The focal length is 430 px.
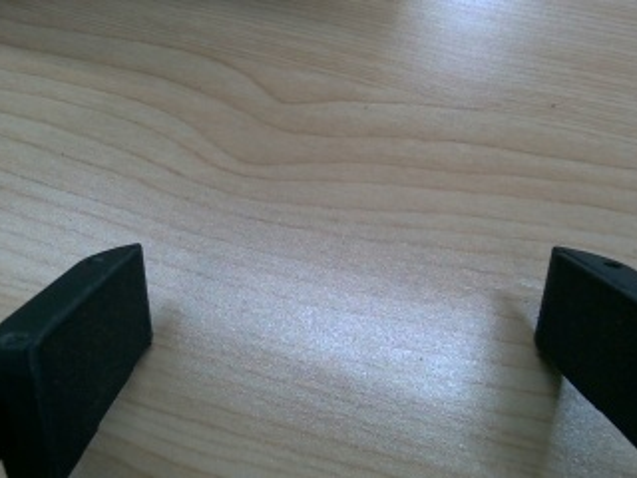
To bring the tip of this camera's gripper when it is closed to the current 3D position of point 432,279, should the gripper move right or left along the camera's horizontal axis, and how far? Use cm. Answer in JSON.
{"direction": "right", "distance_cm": 2.8}

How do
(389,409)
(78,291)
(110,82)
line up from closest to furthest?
(78,291) < (389,409) < (110,82)

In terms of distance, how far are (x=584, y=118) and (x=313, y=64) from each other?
0.100 meters

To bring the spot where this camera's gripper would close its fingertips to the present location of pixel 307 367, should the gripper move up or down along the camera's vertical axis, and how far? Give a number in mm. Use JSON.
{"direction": "down", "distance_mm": 27}

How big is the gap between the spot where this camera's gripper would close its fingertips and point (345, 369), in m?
0.028

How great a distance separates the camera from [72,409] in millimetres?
66

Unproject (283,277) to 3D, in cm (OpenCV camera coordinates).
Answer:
(-1.0, 1.1, 12.5)

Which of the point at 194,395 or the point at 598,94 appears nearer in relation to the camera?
the point at 194,395

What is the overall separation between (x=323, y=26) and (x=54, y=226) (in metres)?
0.127

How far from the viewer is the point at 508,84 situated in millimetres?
164

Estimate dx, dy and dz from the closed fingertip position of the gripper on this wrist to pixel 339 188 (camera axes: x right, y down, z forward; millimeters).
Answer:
(2, -23, 28)

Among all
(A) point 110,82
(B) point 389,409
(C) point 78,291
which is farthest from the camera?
(A) point 110,82

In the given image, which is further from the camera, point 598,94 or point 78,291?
point 598,94

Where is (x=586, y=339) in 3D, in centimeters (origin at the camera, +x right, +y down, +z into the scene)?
(5.1, 1.9, 8.3)

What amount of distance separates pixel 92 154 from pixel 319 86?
84 millimetres

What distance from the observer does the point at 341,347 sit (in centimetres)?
11.6

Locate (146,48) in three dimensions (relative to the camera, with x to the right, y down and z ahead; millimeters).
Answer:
(-69, -76, 170)

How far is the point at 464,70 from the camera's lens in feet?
0.547

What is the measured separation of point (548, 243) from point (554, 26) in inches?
4.09

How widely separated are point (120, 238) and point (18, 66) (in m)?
0.094

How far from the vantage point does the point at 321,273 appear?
0.414ft

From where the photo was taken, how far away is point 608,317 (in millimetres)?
78

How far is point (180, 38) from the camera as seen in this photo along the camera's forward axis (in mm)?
173

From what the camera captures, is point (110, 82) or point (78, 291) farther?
point (110, 82)

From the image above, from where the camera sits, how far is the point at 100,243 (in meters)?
0.130

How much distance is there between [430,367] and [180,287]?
0.238ft

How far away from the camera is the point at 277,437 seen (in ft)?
0.352
